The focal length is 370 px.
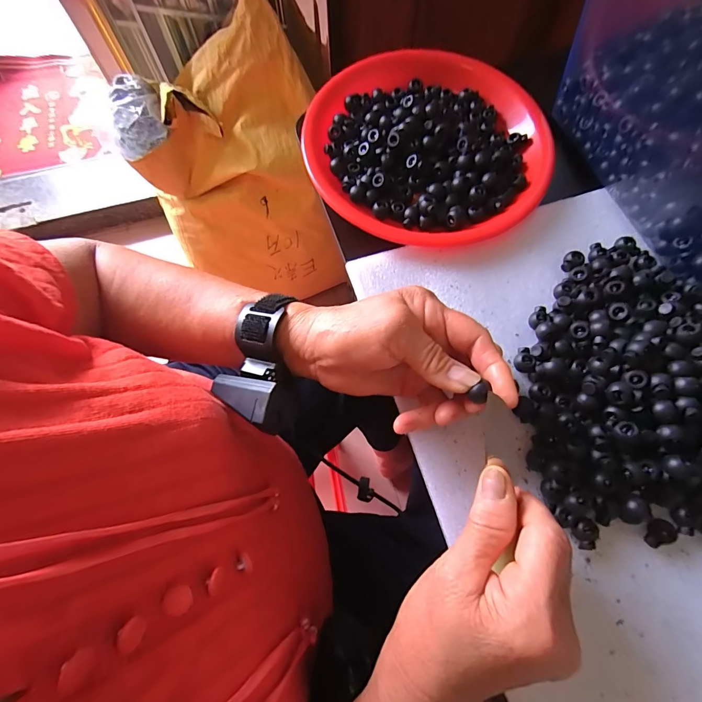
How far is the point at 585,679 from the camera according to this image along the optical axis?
0.747 ft

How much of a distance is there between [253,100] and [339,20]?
276 mm

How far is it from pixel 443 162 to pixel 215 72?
0.58 metres

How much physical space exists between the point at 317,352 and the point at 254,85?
668mm

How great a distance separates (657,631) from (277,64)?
0.85 metres

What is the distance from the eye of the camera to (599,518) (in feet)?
0.83

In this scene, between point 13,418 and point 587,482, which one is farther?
point 587,482

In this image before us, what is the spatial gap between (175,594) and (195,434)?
7.6 centimetres

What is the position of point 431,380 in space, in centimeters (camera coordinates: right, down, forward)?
(5.1, 1.8, 23.1)

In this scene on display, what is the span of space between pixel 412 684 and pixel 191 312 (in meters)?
0.27

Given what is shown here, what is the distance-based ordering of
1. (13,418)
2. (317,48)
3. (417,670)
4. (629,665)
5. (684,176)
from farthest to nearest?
(317,48) → (684,176) → (629,665) → (417,670) → (13,418)

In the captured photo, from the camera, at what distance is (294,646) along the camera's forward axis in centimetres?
22.7

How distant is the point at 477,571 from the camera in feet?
0.62

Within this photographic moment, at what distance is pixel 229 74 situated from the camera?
67.1 centimetres

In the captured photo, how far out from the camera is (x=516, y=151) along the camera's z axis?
35.9 centimetres

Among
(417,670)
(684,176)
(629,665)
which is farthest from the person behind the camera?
(684,176)

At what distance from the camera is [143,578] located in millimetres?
167

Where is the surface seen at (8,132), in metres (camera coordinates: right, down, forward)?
(-1.217, -0.778, 1.315)

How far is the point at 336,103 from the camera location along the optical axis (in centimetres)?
36.8

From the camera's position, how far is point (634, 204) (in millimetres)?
329

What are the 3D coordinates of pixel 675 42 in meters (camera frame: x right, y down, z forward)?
(0.278, -0.265, 0.318)

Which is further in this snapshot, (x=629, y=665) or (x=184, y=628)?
(x=629, y=665)

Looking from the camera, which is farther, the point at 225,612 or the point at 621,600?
the point at 621,600
